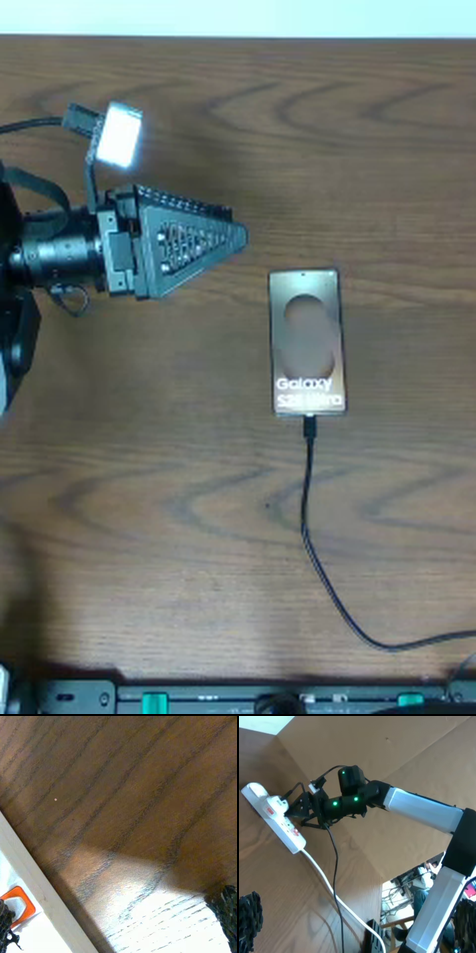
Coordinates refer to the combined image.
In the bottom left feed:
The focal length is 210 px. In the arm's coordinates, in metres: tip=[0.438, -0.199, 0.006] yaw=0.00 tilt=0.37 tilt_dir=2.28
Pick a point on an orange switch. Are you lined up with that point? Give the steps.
Orange switch: at (20, 904)
Where the gripper would land: (111, 897)
Gap right in the image ≈ -0.040 m
Gap up in the image ≈ 0.000 m
Image right, in the arm's axes = (cos(yaw), sin(yaw)) = (cos(0.00), sin(0.00)) = (1.000, 0.000)
Image up, in the arm's axes = (-sin(yaw), cos(yaw)) = (0.000, 1.000)
Move = gap right × image right + gap up × image up = -0.040 × (1.000, 0.000) + 0.000 × (0.000, 1.000) = (-0.040, 0.000) m
Goal = tip + move = (0.438, -0.199) + (-0.040, 0.000) = (0.398, -0.199) m
Length of the move = √((-0.040)² + 0.000²) = 0.040 m
Lined up (within 0.02 m)? 0.040 ≥ 0.02, so no
